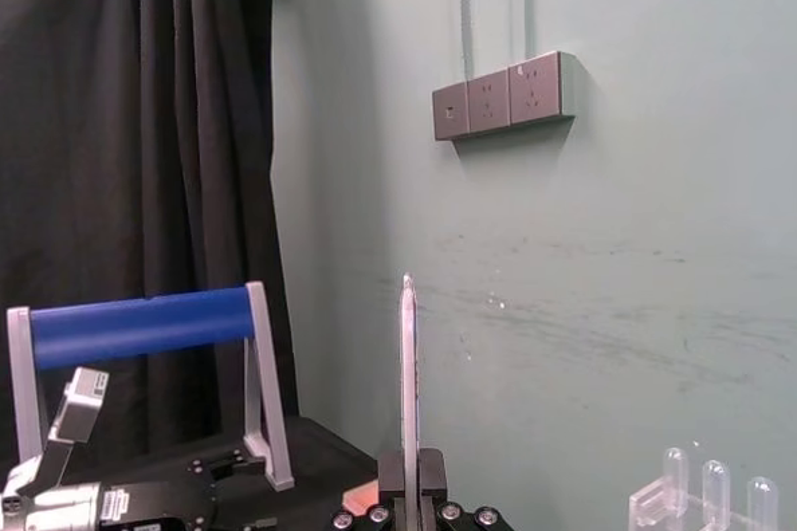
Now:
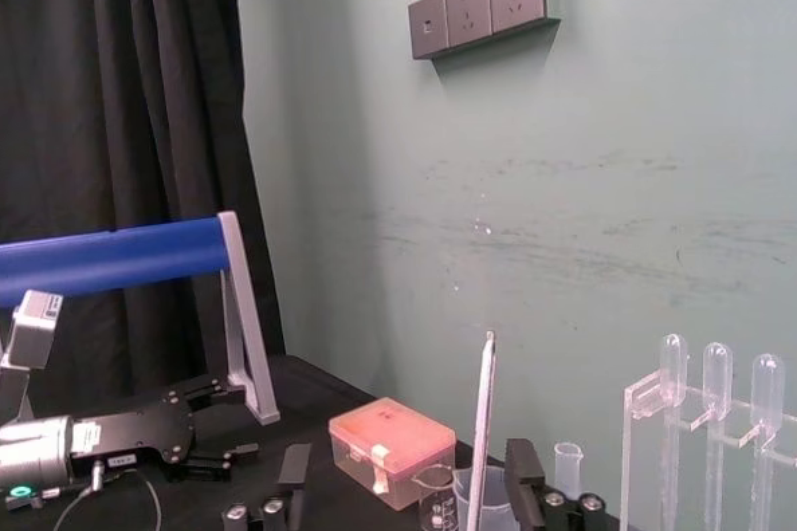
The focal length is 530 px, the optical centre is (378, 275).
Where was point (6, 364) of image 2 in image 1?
[53, 436]
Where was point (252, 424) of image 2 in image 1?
[267, 490]
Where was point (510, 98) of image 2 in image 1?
[526, 183]
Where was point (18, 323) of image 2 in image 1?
[69, 401]
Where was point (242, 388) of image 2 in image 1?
[262, 459]
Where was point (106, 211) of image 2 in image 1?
[135, 263]
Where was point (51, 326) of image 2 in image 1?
[98, 404]
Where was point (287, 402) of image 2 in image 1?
[301, 469]
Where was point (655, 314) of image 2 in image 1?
[664, 399]
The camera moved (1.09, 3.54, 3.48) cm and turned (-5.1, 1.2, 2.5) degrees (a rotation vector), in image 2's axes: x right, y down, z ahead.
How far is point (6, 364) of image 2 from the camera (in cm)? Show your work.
In image 1: (53, 436)
Lens distortion: small
Without the rotation = (53, 436) rotated by (5.1, -1.2, -2.5) degrees = (52, 401)
Shift in x = 52 − 6 = 46 px
Pixels from centre = 52 − 378 = -326 px
Depth = (focal length × move right − pixels from centre × move ahead) / shift = (530 × 1.09 − (-326) × 3.48) / 46 = (577.7 − (-1134.48)) / 46 = 1712.18 / 46 = 37.2 cm
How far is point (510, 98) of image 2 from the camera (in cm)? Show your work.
In image 1: (526, 183)
Lens distortion: small
Without the rotation = (526, 183) rotated by (5.1, -1.2, -2.5) degrees = (512, 128)
Shift in y = 128 − 98 = 30 px
Pixels from centre = 128 − 275 = -147 px
Depth = (focal length × move down − pixels from centre × move ahead) / shift = (530 × 3.54 − (-147) × 3.48) / 30 = (1876.2 − (-511.56)) / 30 = 2387.76 / 30 = 79.6 cm
